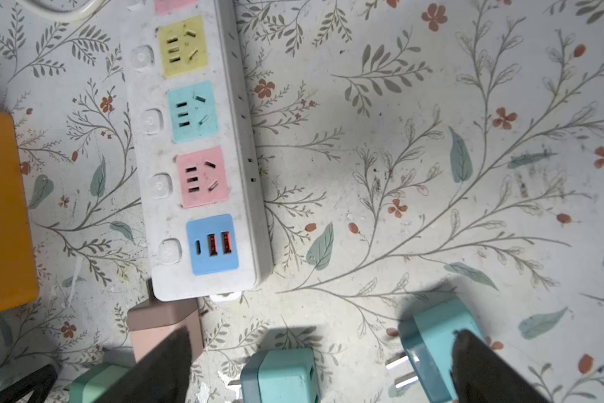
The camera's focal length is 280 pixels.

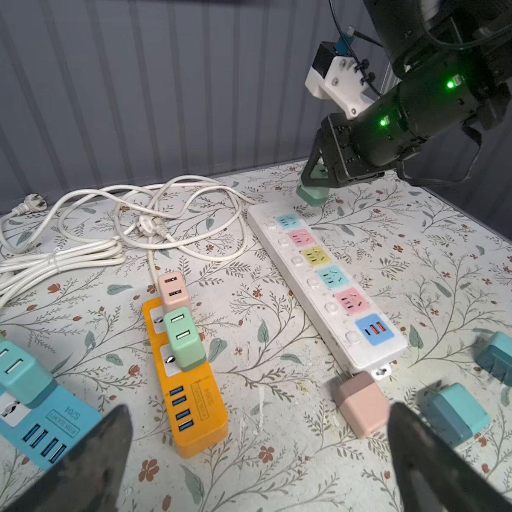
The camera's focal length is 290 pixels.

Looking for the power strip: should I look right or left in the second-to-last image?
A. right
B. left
B.
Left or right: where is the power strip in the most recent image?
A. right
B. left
A.
